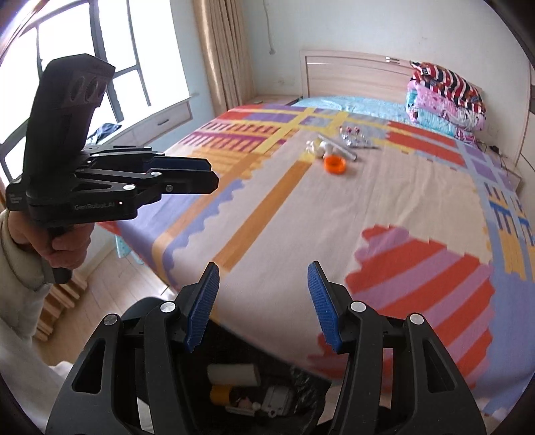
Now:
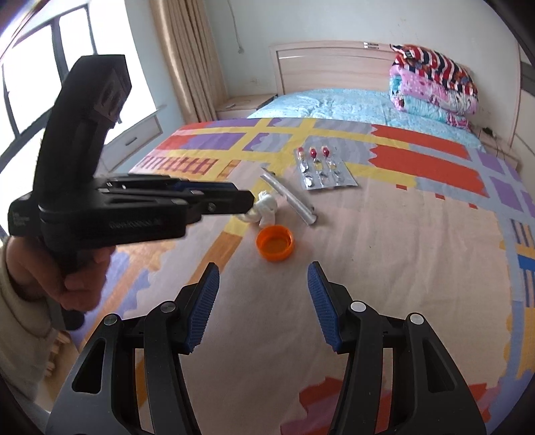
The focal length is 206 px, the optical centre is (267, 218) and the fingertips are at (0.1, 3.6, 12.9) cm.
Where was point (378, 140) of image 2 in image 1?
[392, 128]
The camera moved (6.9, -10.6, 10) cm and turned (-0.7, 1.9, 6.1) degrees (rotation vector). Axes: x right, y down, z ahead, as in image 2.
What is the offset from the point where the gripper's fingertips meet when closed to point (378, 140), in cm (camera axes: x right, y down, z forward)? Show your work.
Match in image 1: (392, 128)
Lens distortion: too large to triangulate
Depth ≈ 25.7 cm
Right of the camera ≈ 16.5 cm
Down from the camera ≈ -11.7 cm
From the fingertips = (right, down, depth) - fingertips = (16.5, -11.7, 25.7) - (0.1, 3.6, 12.9) = (16.4, -15.3, 12.8) cm
Would closing now pinch that exact spot? no
